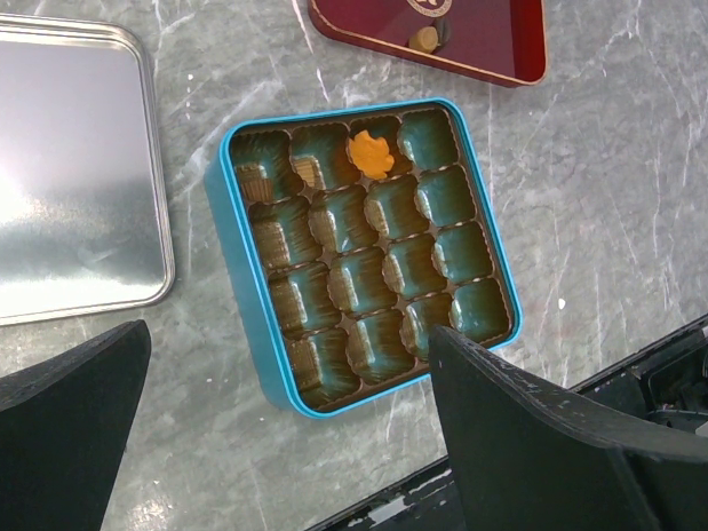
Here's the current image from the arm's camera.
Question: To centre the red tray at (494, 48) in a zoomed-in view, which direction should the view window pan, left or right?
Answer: right

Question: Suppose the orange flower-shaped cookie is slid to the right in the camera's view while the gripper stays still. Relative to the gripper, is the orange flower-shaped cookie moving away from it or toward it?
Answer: away from it

